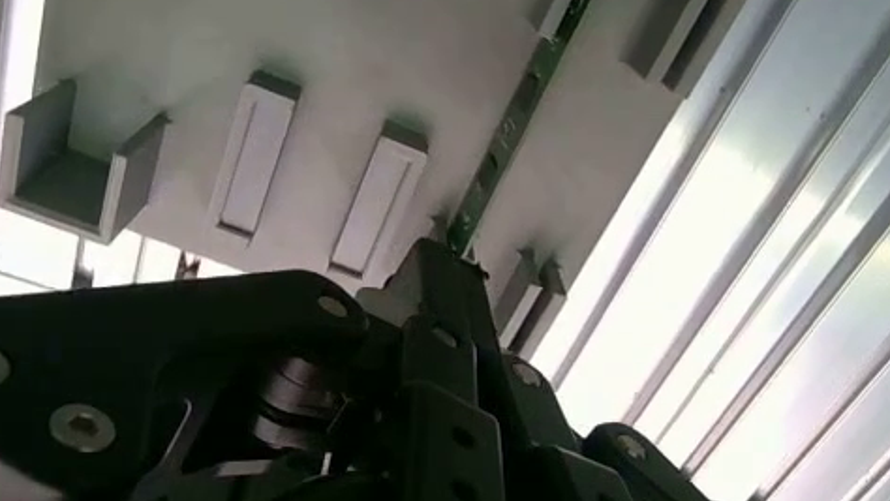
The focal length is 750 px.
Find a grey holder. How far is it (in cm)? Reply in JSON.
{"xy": [85, 196], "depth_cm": 25.2}
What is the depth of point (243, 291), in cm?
10.8
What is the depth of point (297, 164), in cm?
26.5
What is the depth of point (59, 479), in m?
0.068
